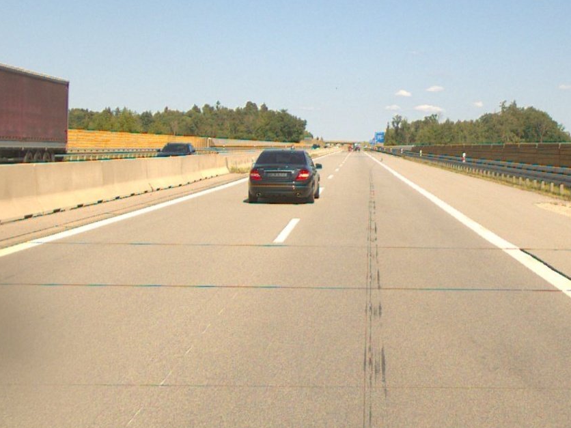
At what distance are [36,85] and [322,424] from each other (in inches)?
1592

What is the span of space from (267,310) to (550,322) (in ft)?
8.42

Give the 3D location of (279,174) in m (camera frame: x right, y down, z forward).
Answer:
(-0.14, -0.93, 27.06)

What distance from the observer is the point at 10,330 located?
933 centimetres

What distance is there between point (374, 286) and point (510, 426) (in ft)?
19.9

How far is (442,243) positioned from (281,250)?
2.82 m

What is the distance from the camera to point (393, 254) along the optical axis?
50.7 feet

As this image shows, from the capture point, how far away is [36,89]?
4481 centimetres

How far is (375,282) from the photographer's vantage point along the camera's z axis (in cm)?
1215

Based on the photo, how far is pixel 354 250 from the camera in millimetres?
16071

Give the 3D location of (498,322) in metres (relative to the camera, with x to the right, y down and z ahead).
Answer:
(1.86, 0.91, 9.56)

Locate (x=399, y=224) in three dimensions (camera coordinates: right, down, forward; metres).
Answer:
(2.21, 0.20, 21.42)

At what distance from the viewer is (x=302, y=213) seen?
24.7 metres

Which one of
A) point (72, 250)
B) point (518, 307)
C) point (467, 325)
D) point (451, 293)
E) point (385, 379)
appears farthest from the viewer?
point (72, 250)

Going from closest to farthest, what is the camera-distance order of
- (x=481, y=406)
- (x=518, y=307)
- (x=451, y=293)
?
(x=481, y=406) → (x=518, y=307) → (x=451, y=293)

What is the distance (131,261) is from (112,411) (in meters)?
8.02

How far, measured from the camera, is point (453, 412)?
248 inches

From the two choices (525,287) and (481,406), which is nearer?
(481,406)

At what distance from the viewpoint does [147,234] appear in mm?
18592

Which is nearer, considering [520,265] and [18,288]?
[18,288]

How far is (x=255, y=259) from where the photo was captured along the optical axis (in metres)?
14.8

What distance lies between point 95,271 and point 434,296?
4305mm
